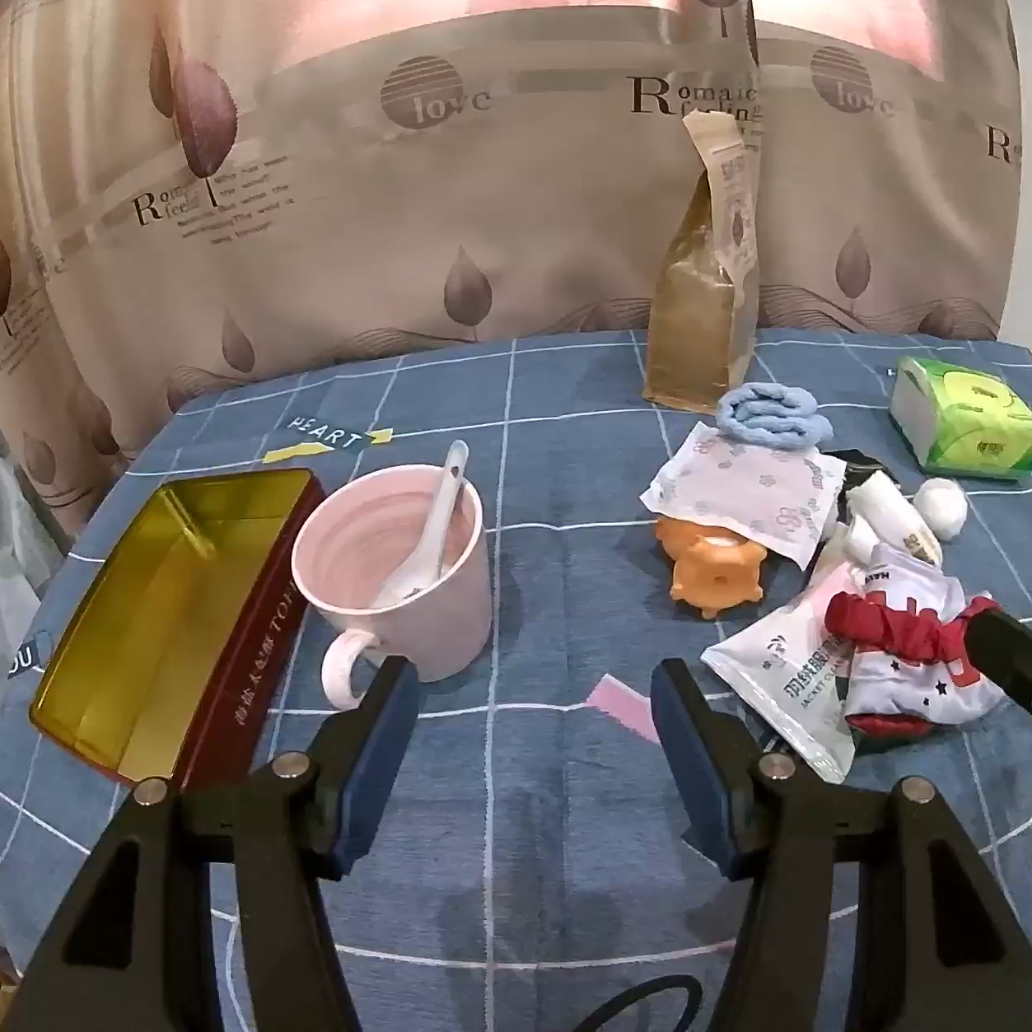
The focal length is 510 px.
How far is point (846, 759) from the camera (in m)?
0.18
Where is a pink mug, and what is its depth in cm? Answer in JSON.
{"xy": [366, 528], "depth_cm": 26.6}
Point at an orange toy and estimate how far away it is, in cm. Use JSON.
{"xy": [717, 565], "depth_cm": 23.5}
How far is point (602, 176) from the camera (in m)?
0.40
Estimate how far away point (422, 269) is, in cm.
47.1
